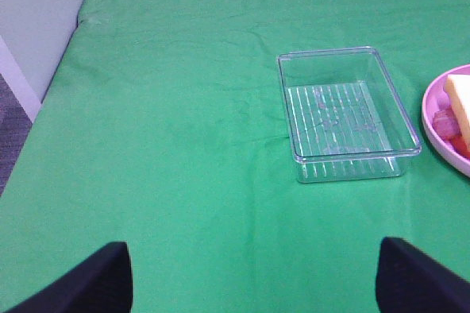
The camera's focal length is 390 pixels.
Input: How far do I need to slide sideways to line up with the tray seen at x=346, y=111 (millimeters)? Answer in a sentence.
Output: Taken left-right from the claw, the tray is located 131 mm to the right.
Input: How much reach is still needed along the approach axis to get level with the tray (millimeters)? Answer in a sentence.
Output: The along-axis distance from the fingertips to the tray works out to 407 mm.
